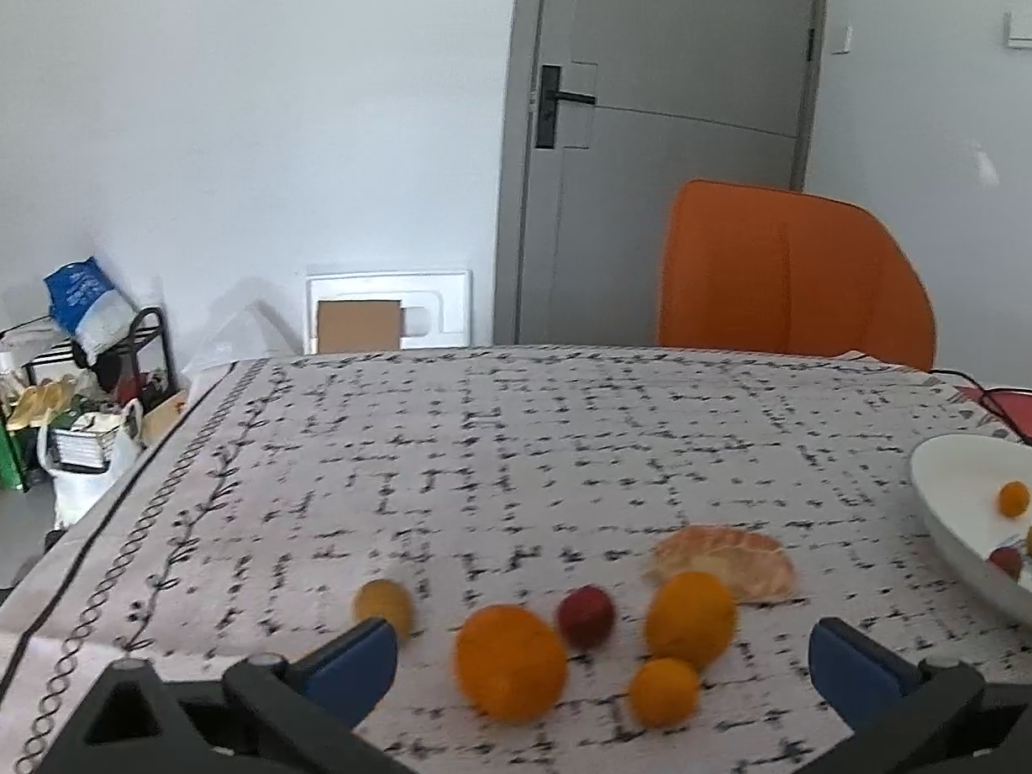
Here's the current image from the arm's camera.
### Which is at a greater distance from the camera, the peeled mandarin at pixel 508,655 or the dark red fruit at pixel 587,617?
The dark red fruit

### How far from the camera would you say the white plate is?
0.367 metres

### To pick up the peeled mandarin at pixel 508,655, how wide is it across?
0.038 metres

